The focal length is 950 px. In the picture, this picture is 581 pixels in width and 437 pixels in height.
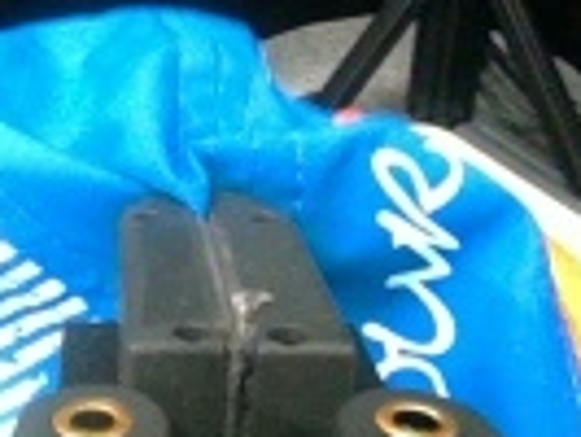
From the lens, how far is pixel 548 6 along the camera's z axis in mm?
1539

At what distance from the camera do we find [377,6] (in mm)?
1549

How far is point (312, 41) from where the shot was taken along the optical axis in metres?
1.534

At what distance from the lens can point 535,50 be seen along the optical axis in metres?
1.461

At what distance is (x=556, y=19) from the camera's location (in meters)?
1.539

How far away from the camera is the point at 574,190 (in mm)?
1444
